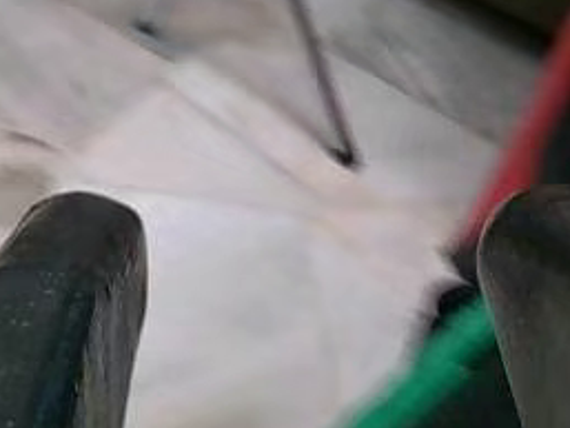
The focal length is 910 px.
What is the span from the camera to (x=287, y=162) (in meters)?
1.218

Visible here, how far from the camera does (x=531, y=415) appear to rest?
92 mm

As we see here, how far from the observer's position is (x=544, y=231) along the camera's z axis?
0.290 feet

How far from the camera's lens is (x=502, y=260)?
0.099 m

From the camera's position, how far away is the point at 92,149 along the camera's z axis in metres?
1.200

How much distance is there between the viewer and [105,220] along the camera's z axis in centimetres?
8.8

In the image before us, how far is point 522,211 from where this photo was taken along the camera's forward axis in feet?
0.312

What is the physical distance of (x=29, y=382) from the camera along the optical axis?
0.063 m
